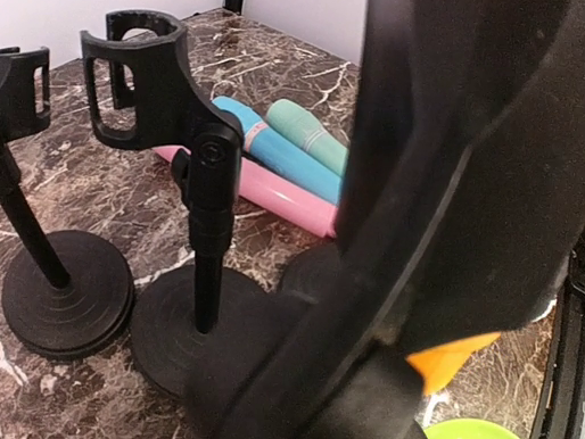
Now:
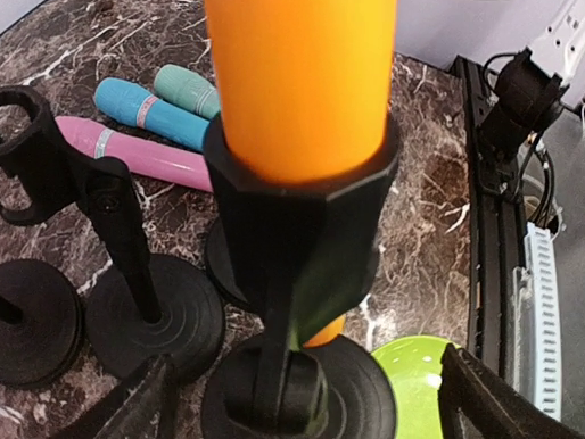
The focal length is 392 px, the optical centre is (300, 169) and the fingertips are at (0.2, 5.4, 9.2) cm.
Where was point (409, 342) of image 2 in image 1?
[470, 426]
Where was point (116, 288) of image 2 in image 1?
[177, 289]
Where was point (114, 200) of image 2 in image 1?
[220, 151]
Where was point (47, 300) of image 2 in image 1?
[100, 277]
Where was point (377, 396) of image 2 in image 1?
out of view
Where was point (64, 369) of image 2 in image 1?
[91, 349]
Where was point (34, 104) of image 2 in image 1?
[172, 26]
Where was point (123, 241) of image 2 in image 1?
[211, 207]
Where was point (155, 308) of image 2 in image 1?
[211, 317]
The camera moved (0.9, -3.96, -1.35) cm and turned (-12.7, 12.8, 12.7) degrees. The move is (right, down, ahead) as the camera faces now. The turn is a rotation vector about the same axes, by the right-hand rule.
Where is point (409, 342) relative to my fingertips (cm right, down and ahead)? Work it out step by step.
Same point in image 1: (470, 426)
Lens distortion: too large to triangulate
Depth ≈ 29.6 cm
Right of the camera ≈ 9.1 cm
Down from the camera ≈ 14.5 cm
From the fingertips = (right, down, depth) - fingertips = (9.1, 14.5, 29.6) - (0.2, 5.4, 9.2) = (8.9, 9.1, 20.4) cm
Between the fingers? no
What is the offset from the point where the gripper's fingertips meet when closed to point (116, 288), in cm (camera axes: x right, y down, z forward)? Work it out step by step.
Same point in image 1: (177, 289)
Lens distortion: too large to triangulate
Depth ≈ 27.5 cm
Right of the camera ≈ -14.4 cm
Down from the camera ≈ 9.4 cm
From the fingertips = (right, down, depth) - fingertips = (-14.4, 9.4, 27.5) - (0.2, 5.4, 9.2) = (-14.6, 4.0, 18.3) cm
Between the fingers? no
